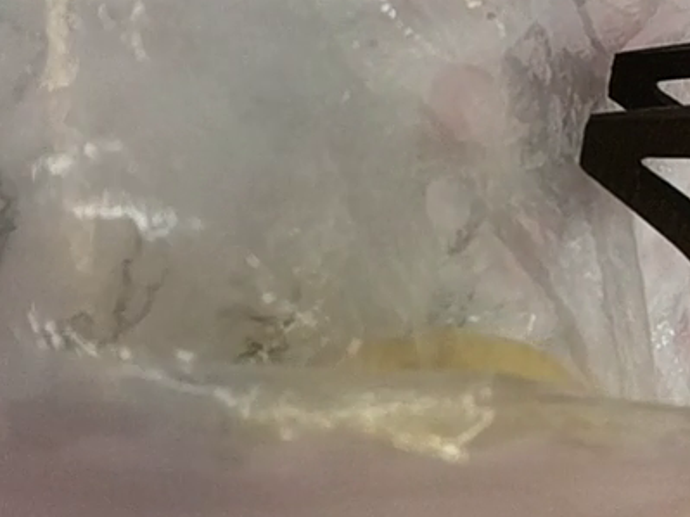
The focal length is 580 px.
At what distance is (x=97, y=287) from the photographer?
0.092m

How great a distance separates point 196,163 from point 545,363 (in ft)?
0.348

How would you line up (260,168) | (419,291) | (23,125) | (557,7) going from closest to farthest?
(23,125) < (260,168) < (419,291) < (557,7)

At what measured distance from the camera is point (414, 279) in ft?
0.419

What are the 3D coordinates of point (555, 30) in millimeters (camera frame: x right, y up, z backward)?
(61, 68, -156)

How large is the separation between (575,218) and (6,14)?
15.0 cm

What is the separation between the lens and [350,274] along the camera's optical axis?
4.68 inches

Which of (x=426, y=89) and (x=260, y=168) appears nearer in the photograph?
(x=260, y=168)

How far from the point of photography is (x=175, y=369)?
9.9 cm

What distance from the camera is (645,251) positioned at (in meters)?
0.182

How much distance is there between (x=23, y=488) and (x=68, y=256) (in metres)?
0.038

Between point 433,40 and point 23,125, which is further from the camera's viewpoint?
point 433,40

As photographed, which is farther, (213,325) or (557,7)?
(557,7)

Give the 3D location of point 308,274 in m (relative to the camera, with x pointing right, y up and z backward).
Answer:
(-0.007, -0.003, -0.114)

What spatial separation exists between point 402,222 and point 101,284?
0.064 meters

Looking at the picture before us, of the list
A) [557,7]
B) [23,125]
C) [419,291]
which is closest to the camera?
[23,125]

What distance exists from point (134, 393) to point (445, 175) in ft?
0.270

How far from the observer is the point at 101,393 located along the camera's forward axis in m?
0.091

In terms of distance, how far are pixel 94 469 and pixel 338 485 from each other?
0.147 ft

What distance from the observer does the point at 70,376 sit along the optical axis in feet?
0.291

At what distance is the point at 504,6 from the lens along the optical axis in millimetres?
144

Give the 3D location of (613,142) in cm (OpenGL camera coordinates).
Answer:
(6.2, 2.7, -12.5)

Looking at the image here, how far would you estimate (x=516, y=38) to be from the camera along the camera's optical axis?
0.146 metres
